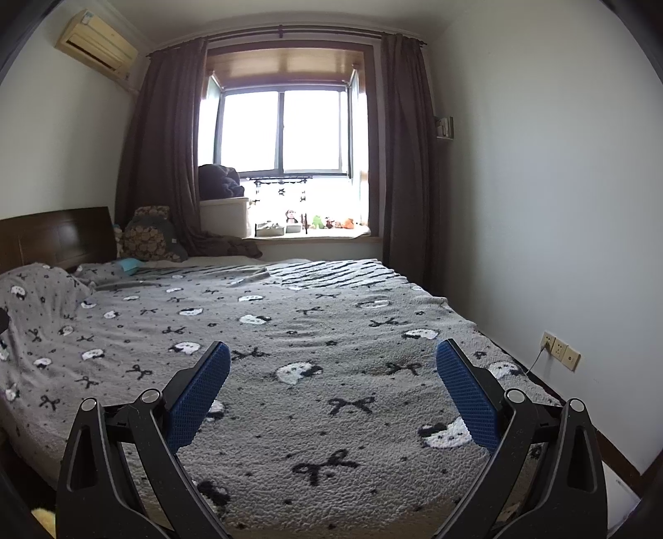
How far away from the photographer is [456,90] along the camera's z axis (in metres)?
1.368

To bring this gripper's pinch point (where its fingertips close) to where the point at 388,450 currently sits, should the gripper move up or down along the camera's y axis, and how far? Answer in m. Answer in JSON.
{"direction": "down", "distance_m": 0.213}

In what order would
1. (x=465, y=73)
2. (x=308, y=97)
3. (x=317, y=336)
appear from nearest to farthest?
(x=317, y=336) < (x=465, y=73) < (x=308, y=97)

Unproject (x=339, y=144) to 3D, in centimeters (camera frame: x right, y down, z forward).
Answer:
(9.6, -132.8, 242.5)

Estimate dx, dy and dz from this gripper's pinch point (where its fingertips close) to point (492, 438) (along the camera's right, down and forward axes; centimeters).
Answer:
(4.8, 1.3, -7.6)

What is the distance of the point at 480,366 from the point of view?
1.495 ft

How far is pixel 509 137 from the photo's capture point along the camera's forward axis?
103.2cm

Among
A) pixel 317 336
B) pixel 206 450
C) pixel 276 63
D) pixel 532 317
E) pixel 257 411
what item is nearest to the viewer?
pixel 206 450

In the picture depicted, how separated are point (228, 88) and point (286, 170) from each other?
122.4cm

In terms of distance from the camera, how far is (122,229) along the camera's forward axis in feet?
4.904

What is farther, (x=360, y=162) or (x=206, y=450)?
(x=360, y=162)

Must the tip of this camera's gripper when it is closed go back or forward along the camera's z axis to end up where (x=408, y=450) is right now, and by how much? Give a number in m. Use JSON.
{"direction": "forward", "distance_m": 0.153}

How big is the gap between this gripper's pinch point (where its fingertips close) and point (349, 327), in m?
0.572

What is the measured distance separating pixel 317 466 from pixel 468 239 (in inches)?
66.38

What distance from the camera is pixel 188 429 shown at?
62mm

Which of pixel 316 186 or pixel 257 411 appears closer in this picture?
pixel 257 411

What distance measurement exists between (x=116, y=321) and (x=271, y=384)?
67.0 cm

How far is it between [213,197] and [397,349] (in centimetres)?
174.6

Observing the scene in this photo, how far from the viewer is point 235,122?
2208 millimetres

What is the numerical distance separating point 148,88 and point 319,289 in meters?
2.216

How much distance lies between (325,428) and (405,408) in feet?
0.462

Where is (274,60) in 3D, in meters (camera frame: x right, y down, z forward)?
(-0.558, -2.119, 1.855)

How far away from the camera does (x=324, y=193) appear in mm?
2482

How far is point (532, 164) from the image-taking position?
3.023 ft

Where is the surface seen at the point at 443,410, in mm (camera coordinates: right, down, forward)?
(190, 232, 356)

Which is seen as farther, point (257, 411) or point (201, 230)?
point (201, 230)

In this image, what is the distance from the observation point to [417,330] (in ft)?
2.121
